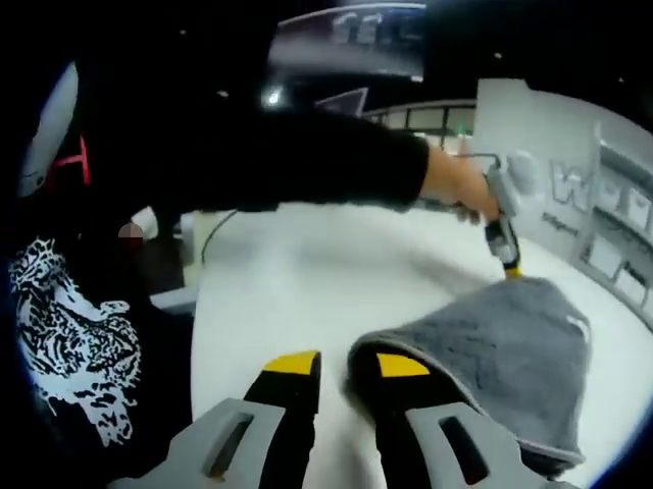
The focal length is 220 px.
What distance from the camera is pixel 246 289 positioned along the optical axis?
0.21 meters

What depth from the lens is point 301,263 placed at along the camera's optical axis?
0.895ft

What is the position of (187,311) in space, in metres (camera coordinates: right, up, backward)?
(-0.253, -0.094, -0.280)

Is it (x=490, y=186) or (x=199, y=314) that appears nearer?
(x=199, y=314)

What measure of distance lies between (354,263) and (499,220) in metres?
0.20

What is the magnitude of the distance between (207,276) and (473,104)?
154.59 inches

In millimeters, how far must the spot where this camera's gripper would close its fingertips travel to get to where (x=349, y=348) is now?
35

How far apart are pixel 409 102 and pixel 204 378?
4.75m

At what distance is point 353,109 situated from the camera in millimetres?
539

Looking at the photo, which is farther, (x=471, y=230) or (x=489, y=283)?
(x=471, y=230)

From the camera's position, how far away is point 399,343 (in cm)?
10.2

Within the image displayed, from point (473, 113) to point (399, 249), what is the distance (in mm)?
3778

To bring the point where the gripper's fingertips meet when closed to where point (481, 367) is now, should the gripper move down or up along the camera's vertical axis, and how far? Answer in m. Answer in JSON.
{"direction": "down", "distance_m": 0.024}

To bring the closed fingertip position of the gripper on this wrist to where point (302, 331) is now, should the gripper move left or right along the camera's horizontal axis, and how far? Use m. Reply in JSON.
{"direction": "left", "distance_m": 0.043}

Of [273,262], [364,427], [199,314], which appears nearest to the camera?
[364,427]

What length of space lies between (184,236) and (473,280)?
0.97m

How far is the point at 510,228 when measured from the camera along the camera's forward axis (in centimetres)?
22.3

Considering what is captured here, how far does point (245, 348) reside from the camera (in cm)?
14.0

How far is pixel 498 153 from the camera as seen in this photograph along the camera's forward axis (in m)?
1.91

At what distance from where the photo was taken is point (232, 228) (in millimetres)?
357

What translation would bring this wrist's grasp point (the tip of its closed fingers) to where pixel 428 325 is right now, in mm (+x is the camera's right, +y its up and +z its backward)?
(60, -4, -34)

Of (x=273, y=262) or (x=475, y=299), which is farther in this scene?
(x=273, y=262)

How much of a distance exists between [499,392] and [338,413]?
0.10 meters

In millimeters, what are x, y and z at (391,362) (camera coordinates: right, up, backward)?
(23, -50, -89)

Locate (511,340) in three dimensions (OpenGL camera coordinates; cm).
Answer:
(15.0, -7.7, -13.5)

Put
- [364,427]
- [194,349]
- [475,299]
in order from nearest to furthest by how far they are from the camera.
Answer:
[364,427] < [194,349] < [475,299]

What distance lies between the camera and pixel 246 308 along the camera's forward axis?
18.2 cm
